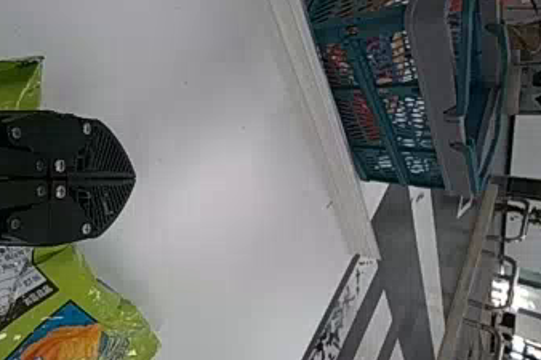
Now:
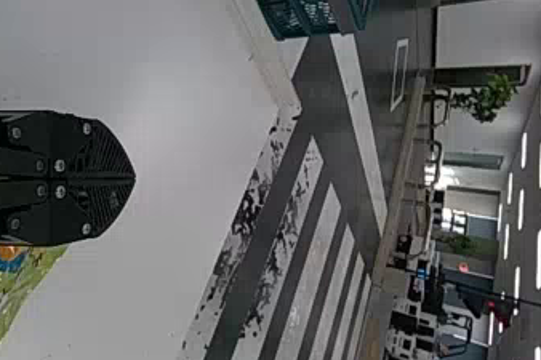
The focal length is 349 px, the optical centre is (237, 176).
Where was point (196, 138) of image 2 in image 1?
[247, 310]
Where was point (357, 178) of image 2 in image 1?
[414, 287]
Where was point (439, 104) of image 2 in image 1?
[514, 217]
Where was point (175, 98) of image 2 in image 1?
[230, 265]
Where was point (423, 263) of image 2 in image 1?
out of view
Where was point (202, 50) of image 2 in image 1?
[274, 202]
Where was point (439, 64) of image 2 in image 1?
[514, 173]
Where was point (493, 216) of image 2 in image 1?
out of view
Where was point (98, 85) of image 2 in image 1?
[133, 265]
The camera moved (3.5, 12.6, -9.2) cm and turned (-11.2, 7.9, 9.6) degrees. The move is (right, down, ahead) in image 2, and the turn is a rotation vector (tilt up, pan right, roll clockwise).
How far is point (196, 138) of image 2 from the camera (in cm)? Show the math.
Match in image 1: (247, 310)
Lens distortion: small
Without the rotation = (247, 310) rotated by (11.2, -7.9, -9.6) degrees = (215, 237)
Shift in y = 237 - 138 = 99 px
Pixels from centre = 237 - 176 = 61 px
Depth = (focal length · move down - pixels from centre · move ahead) / shift = (349 · 12.6 - 61 · (-9.2)) / 99 = (4397.4 - (-561.2)) / 99 = 4958.6 / 99 = 50.1 cm
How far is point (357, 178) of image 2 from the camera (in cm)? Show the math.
Match in image 1: (414, 287)
Lens distortion: small
Without the rotation = (414, 287) rotated by (11.2, -7.9, -9.6) degrees = (361, 187)
Shift in y = 187 - 178 = 9 px, too small to triangulate
Estimated depth ≈ 430.8 cm
